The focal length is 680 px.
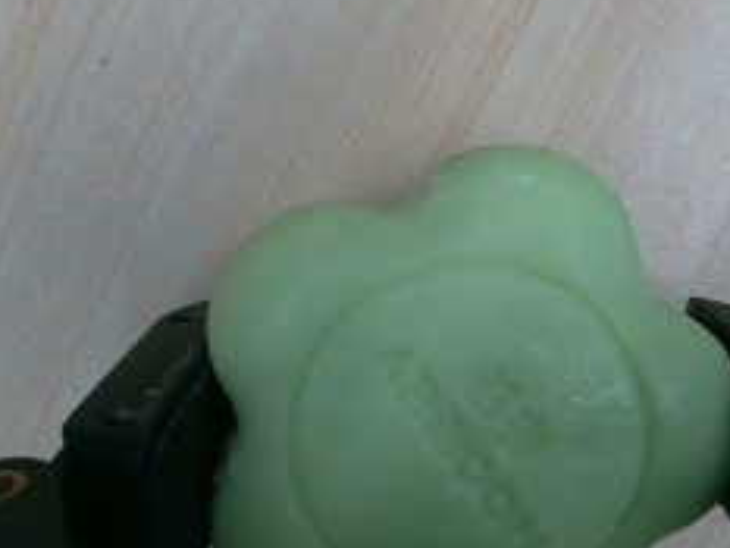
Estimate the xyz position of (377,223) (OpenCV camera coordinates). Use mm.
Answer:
(1, -5, 73)

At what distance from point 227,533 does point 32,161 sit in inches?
2.68

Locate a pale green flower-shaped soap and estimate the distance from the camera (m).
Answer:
[474,408], 0.067 m

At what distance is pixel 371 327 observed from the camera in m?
0.068

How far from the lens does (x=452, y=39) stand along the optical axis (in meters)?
0.105

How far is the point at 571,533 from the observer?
6.7 centimetres

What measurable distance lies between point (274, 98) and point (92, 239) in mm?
36

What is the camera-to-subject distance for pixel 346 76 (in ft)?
0.348

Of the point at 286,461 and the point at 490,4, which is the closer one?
the point at 286,461

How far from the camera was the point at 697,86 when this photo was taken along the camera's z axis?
4.10 inches

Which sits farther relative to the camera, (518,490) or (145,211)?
(145,211)

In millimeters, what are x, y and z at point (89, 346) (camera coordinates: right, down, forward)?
(-43, 11, 109)

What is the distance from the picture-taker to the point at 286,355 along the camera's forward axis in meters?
0.069

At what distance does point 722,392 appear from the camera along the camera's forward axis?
0.072 meters

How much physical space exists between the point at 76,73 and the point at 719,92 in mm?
100

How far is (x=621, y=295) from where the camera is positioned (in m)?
0.070
